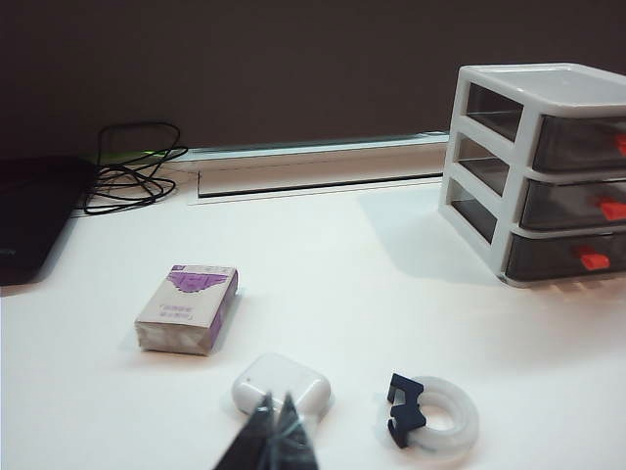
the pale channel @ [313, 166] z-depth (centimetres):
64
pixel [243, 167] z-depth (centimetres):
63
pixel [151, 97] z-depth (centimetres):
59
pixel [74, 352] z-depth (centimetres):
32
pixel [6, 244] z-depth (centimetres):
41
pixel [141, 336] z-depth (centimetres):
31
